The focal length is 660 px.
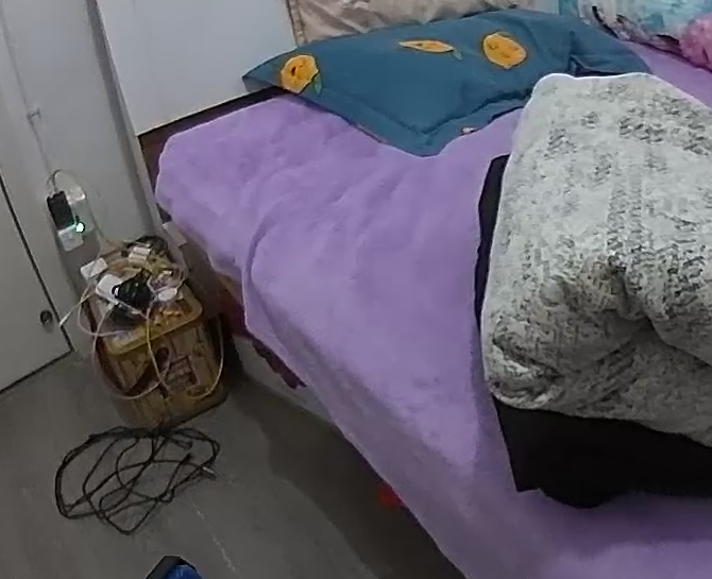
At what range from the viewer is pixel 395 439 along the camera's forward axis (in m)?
0.669

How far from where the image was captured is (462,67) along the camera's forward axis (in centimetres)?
120.6

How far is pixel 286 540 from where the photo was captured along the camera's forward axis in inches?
50.47

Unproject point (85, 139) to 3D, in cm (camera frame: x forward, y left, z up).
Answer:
(170.3, 75.6, 43.1)

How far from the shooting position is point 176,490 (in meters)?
1.435

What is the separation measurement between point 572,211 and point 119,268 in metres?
1.522

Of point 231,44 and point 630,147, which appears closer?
point 630,147

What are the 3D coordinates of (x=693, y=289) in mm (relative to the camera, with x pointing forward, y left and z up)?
(368, -205, 5)

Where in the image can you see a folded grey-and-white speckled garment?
(662, 271)

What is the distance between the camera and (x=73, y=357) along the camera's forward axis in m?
1.909

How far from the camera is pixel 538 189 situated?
49.6cm

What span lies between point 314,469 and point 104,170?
1.028 m

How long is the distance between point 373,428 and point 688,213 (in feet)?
1.407

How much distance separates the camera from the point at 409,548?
1.218m

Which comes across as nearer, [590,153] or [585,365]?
[585,365]

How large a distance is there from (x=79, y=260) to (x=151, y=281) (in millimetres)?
273

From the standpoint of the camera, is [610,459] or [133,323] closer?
[610,459]

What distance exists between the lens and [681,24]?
4.384ft

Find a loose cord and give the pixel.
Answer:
(136, 473)
